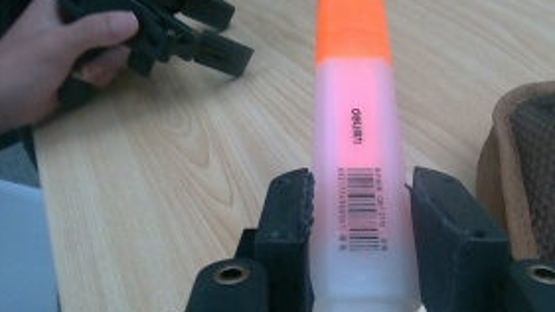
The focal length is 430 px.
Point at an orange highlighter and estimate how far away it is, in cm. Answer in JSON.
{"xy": [362, 249], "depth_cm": 8.6}
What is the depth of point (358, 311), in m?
0.08
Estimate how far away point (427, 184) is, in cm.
9.1
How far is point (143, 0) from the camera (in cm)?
28.1
